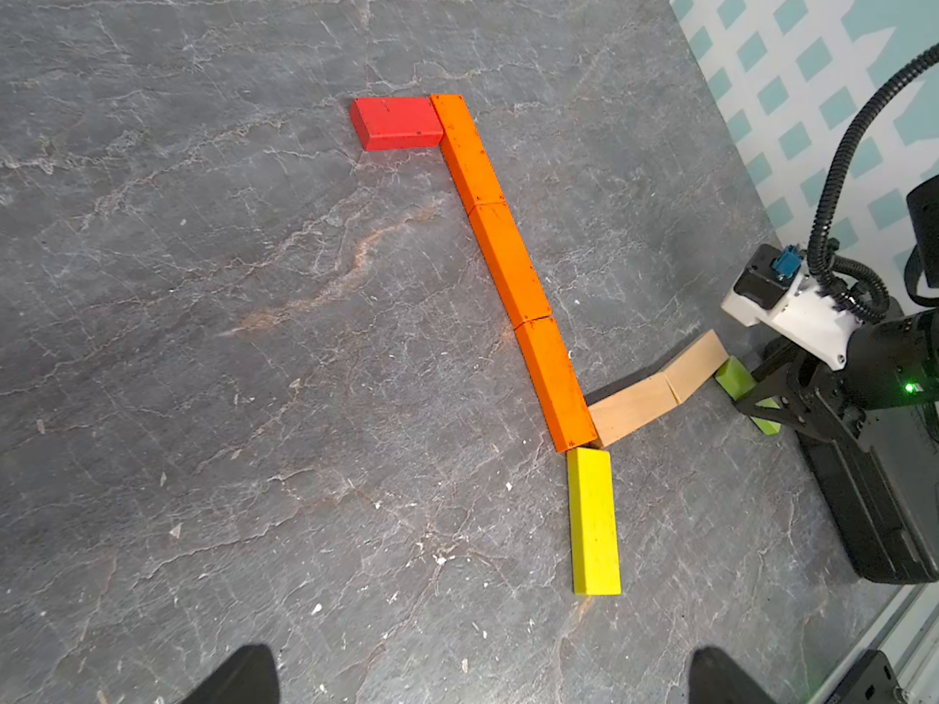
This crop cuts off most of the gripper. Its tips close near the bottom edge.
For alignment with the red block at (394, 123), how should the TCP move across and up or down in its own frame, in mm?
Left: 58 millimeters, up: 89 millimeters.
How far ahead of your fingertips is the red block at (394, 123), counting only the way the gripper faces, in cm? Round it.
33 centimeters.
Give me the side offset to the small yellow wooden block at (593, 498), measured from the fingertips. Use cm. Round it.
Right: 8 centimeters.
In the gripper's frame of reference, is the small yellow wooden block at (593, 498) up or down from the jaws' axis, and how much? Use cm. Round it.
Down: 12 centimeters.
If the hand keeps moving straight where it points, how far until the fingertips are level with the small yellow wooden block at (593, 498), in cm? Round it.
21 centimeters.
